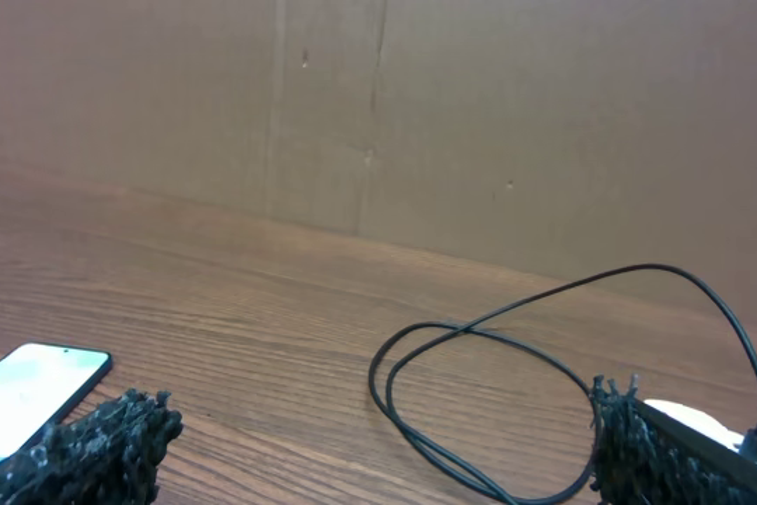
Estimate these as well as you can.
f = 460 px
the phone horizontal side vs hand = left
